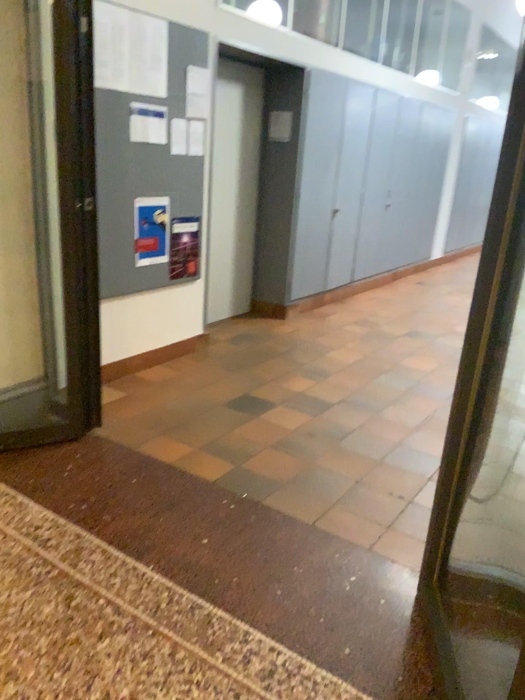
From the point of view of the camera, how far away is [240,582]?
6.67 ft

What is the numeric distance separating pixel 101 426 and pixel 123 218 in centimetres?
127

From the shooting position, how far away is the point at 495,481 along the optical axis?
278 centimetres

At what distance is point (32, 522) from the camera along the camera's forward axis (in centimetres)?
227

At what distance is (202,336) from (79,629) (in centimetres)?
301

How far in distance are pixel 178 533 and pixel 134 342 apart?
73.0 inches

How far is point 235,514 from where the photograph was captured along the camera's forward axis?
242 cm

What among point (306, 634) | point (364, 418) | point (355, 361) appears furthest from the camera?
point (355, 361)

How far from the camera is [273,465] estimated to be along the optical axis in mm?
2844

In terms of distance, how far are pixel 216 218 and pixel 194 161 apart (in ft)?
3.07

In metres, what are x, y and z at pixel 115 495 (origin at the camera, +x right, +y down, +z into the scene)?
(-0.63, 0.65, 2.49)

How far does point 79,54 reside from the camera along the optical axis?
247 centimetres

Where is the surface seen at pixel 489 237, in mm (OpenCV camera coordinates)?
(631, -289, 1608)

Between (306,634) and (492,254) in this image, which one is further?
(306,634)

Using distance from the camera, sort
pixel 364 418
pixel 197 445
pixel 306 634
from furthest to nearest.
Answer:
pixel 364 418
pixel 197 445
pixel 306 634

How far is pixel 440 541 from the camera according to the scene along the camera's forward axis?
1921 millimetres

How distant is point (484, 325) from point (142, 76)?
8.68 ft

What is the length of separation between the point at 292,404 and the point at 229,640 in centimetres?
187

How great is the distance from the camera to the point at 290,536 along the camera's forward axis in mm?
2299

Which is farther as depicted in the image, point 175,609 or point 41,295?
point 41,295

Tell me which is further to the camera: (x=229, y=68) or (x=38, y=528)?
(x=229, y=68)

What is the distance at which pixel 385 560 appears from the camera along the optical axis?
2.19 metres

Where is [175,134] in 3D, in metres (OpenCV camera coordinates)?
(-0.55, -1.33, 3.72)
